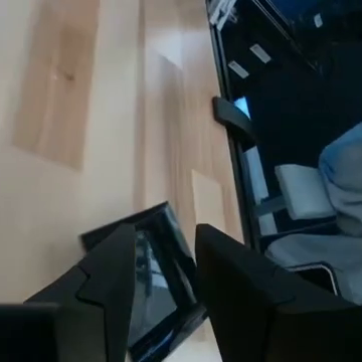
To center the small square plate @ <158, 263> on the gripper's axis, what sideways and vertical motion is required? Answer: Slide 0 mm left and 34 mm down.
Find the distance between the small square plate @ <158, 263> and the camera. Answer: Roughly 156 mm.
